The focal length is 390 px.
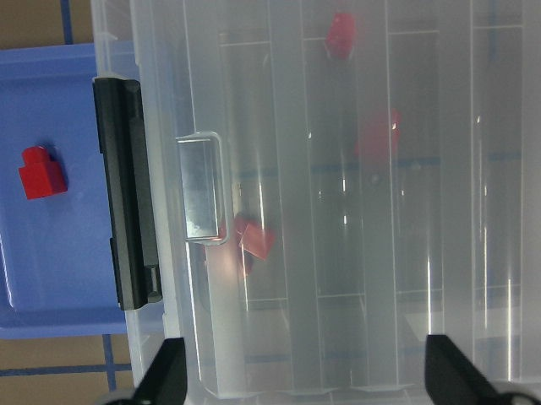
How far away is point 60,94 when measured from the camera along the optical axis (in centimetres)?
45.6

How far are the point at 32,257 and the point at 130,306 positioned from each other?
0.26m

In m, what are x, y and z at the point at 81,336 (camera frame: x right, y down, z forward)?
(-0.235, 0.163, 0.481)

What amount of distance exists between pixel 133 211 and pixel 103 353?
0.29m

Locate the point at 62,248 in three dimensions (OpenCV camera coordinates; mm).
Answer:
(-257, 54, 479)

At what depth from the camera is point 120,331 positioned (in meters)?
0.47

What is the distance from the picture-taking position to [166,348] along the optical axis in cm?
13.7

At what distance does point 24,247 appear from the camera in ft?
1.57

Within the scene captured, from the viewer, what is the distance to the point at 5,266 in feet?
1.58

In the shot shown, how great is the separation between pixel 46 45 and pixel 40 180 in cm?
15.6

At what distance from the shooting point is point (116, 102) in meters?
0.29

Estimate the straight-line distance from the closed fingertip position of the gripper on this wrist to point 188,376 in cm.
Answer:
27.5

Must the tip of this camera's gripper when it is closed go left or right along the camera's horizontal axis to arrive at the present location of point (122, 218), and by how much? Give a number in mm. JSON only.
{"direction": "left", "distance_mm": 125}

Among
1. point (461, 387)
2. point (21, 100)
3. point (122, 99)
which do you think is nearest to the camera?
point (461, 387)

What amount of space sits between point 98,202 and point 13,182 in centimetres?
10.4

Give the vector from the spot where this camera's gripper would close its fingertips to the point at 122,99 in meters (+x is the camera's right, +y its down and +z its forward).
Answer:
(-0.124, -0.135, 0.130)

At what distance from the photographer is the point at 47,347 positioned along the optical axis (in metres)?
0.50

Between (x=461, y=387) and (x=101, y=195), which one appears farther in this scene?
(x=101, y=195)

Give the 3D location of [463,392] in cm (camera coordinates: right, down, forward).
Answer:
(5.7, 5.6, 11.6)

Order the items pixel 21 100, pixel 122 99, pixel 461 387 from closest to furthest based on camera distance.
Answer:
pixel 461 387 < pixel 122 99 < pixel 21 100

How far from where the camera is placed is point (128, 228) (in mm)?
296

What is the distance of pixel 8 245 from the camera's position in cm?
47.9

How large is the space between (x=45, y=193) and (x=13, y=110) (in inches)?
4.27

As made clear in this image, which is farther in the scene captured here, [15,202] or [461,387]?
[15,202]

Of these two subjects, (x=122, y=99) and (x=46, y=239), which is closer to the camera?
(x=122, y=99)

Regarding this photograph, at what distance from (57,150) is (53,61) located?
0.10 meters

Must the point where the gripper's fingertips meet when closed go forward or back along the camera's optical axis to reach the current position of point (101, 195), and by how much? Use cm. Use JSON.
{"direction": "forward", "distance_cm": 31.0}
